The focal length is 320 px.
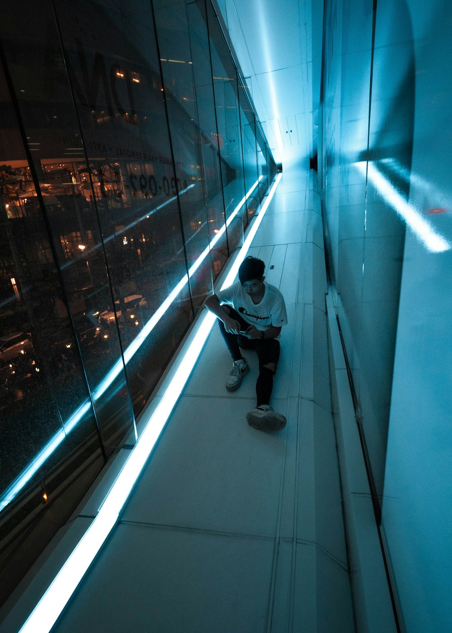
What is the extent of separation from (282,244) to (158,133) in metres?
3.37

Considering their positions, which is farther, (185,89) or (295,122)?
(295,122)

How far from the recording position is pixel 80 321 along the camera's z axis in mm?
1913

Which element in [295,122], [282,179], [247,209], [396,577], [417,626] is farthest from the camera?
[282,179]

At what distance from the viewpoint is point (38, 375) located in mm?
1608

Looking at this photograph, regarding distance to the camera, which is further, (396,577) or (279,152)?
(279,152)

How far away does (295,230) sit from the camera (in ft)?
22.2

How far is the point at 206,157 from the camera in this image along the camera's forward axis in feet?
15.5

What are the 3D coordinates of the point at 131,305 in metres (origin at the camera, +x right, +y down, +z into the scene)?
(-0.75, -0.08, 2.50)

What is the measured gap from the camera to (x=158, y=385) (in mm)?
2752

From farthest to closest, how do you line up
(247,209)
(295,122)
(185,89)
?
(295,122)
(247,209)
(185,89)

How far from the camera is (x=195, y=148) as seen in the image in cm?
418

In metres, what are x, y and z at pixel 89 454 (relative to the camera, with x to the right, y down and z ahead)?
(-0.84, 0.85, 1.96)

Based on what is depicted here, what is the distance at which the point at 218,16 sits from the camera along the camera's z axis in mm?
5324

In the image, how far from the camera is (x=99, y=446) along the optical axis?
2.04 meters

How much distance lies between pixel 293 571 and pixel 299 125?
15272 mm

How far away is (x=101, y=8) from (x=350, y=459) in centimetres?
344

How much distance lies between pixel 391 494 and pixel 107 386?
5.64 ft

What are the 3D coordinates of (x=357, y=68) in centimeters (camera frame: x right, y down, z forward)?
(87, -163, 209)

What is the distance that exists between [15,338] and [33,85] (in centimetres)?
130

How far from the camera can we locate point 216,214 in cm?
514

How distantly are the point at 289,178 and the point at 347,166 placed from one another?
53.6 feet

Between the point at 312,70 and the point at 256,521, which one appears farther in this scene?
the point at 312,70
